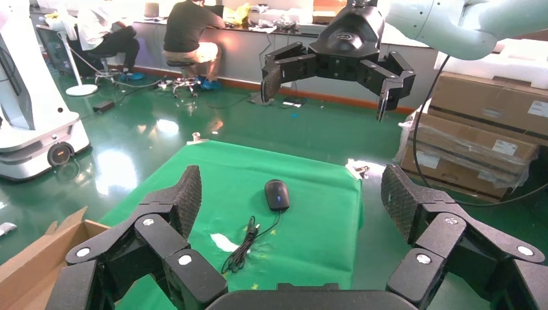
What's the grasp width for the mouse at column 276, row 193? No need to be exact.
about 2 inches

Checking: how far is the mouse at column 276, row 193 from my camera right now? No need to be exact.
about 29 inches

